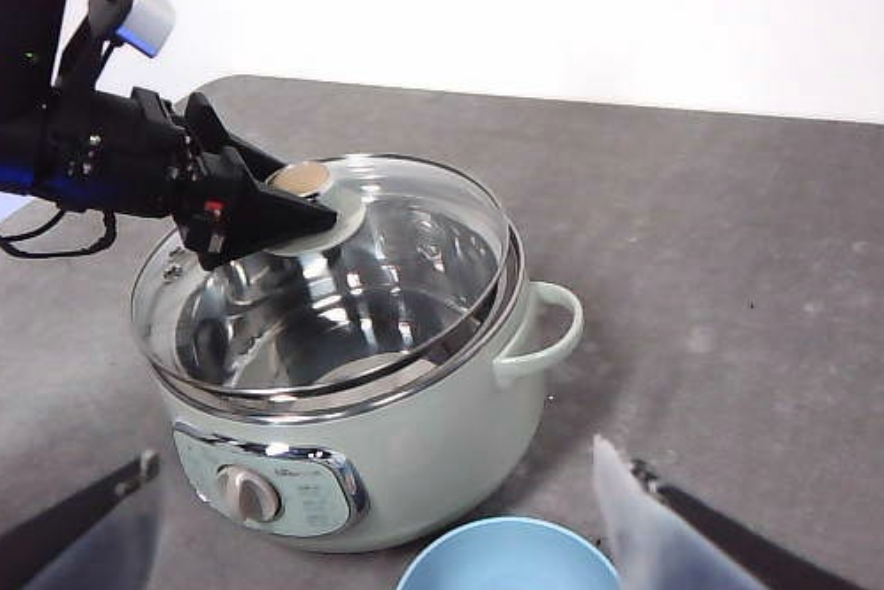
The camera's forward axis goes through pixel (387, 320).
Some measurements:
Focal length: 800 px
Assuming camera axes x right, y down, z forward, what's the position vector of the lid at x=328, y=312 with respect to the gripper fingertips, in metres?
(-0.042, -0.031, 0.429)

